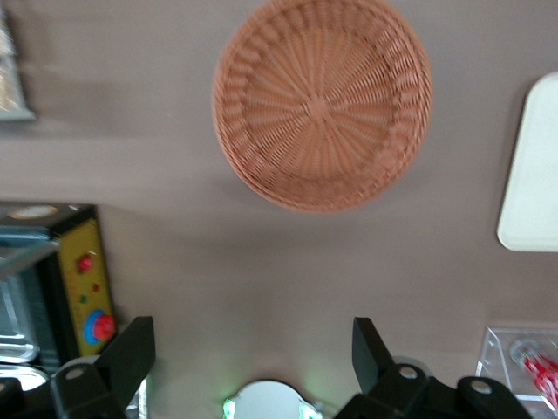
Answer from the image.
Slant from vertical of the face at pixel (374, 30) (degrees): 28°
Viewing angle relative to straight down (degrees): 19°
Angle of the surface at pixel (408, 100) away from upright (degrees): 29°
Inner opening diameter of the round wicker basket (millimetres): 276 millimetres
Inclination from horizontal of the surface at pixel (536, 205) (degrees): 0°
